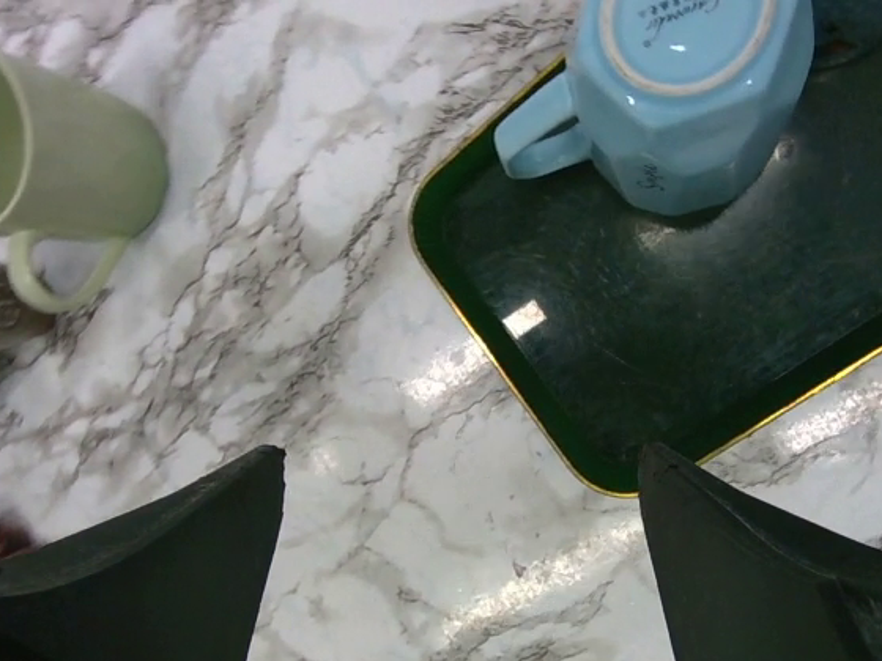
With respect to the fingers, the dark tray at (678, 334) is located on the right.
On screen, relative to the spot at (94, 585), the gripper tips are higher.
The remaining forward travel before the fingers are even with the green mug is 193 mm.
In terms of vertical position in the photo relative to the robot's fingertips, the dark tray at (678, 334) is further up.
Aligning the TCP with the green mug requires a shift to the left.
